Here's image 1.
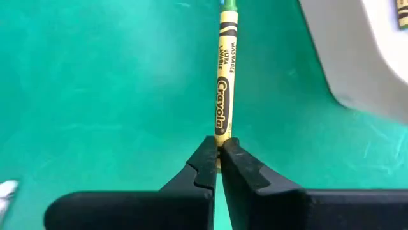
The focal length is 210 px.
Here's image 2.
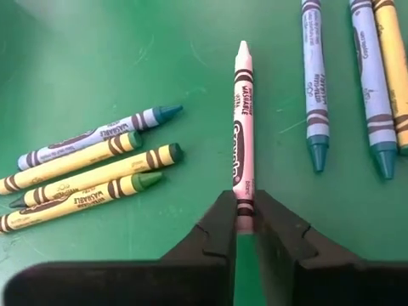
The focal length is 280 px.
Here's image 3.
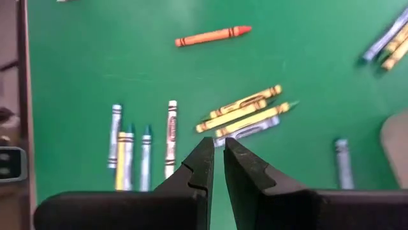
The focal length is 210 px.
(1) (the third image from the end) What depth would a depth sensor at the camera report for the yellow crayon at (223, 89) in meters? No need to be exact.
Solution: 0.10 meters
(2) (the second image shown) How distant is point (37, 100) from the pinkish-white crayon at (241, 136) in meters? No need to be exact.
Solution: 0.13 meters
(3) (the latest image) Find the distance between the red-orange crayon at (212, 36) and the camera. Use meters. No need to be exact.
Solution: 0.25 meters
